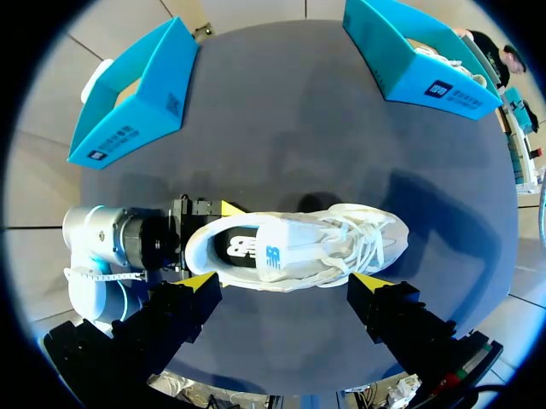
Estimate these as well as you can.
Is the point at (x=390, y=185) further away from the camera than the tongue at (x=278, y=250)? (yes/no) yes
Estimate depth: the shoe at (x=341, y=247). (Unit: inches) 7.3in, roughly.
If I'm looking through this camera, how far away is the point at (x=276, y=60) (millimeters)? Roughly 282mm.
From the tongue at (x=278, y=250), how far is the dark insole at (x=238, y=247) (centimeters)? Around 7.7cm, point to point.
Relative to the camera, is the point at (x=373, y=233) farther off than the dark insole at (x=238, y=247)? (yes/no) no
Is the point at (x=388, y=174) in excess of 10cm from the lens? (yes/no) yes
